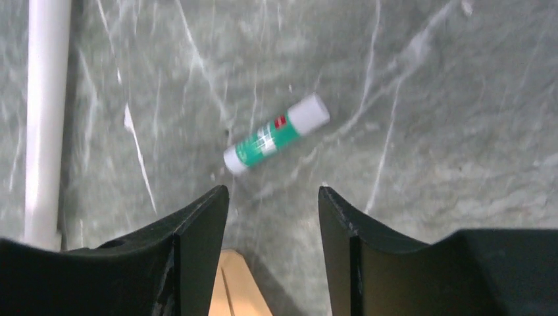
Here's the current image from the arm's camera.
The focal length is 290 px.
distance camera to the green-and-white glue stick (m) ... 0.186
distance camera to the green label (m) ... 0.195
gripper opening for the green-and-white glue stick (m) ... 0.019
